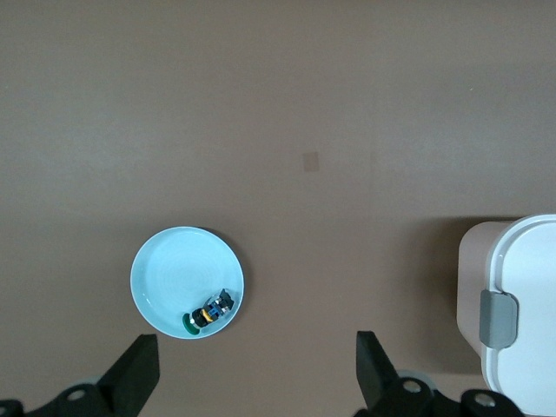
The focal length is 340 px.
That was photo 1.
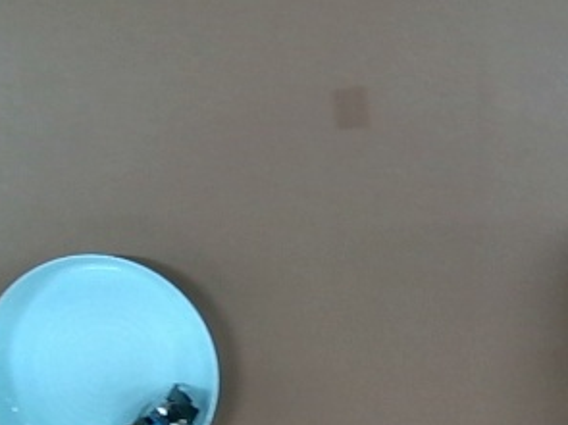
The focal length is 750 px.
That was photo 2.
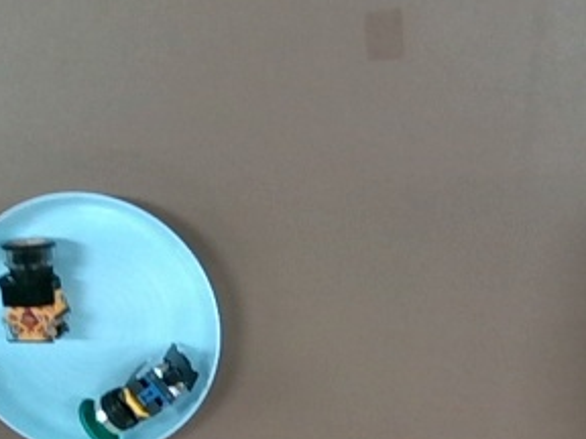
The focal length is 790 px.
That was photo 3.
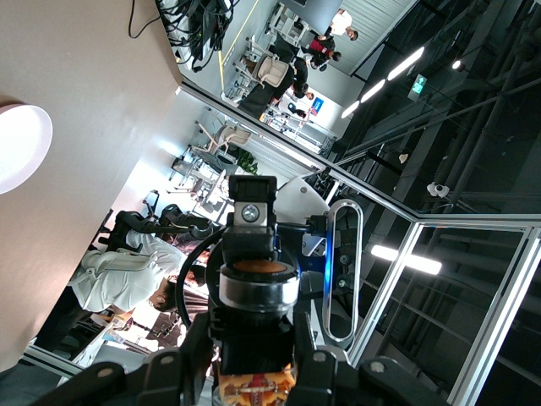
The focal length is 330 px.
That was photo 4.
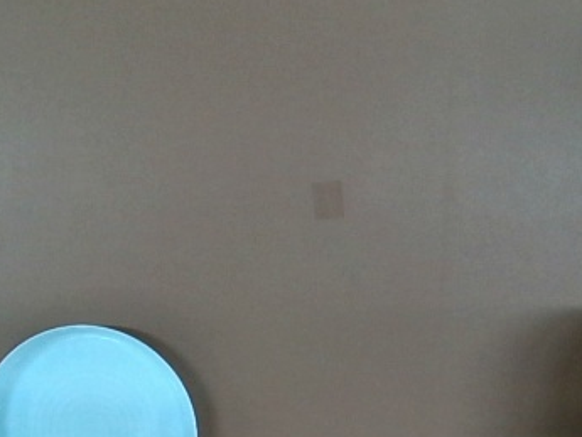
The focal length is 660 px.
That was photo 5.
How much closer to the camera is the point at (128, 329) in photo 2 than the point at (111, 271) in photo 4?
150.6 cm.

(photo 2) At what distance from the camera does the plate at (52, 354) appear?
58.4 cm.

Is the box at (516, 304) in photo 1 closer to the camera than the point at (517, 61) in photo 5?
Yep.

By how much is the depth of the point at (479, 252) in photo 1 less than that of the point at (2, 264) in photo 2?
16.0 cm.

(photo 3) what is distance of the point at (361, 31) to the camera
51.3 cm.

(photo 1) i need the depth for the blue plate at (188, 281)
55.2 cm.

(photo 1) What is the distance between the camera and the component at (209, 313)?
51.7 cm.

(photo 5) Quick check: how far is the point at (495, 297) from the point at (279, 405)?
19.6 cm.

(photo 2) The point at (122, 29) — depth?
56.5 cm.

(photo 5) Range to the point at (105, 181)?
53.8 cm.

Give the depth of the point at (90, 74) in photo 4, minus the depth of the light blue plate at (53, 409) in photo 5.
16.4 cm.

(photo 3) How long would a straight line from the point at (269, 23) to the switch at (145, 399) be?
25.5 cm.

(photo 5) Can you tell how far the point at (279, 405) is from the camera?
52.9 cm.

